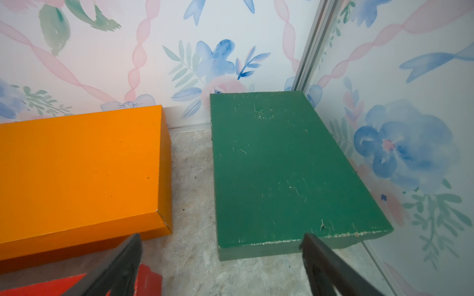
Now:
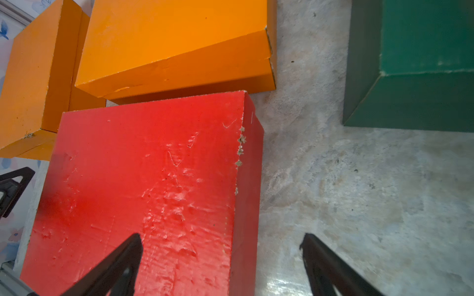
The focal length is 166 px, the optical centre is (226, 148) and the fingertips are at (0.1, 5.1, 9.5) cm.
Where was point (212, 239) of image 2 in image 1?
out of view
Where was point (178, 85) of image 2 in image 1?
[69, 244]
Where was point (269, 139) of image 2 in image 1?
[167, 284]
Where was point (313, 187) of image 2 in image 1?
out of view
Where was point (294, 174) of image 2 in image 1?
out of view
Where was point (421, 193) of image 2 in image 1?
out of view
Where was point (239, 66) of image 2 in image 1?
[138, 227]
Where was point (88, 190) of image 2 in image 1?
out of view
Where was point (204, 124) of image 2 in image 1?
out of view
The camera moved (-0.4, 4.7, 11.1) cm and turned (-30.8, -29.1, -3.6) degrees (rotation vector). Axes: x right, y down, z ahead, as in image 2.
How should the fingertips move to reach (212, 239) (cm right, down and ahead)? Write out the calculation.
In image 1: out of view, so can't triangulate
Depth by eye ≈ 14.7 cm
Right of the camera ≈ -1.2 cm
Down from the camera ≈ 7.5 cm
Offset = (right, down, depth) − fingertips = (-1.2, 7.5, 14.7) − (0.1, 5.1, 9.5) = (-1.3, 2.4, 5.2) cm
Between the fingers? no
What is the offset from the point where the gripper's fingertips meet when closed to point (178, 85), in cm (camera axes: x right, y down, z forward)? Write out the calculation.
In image 1: (69, 244)
Lens distortion: small, but non-square pixels can throw off triangulation
Depth by eye ≈ 27.2 cm
Right of the camera ≈ -7.9 cm
Down from the camera ≈ -9.6 cm
Offset = (right, down, depth) − fingertips = (-7.9, -9.6, 27.2) − (0.1, 5.1, 9.5) = (-8.0, -14.7, 17.7) cm
Between the fingers? no
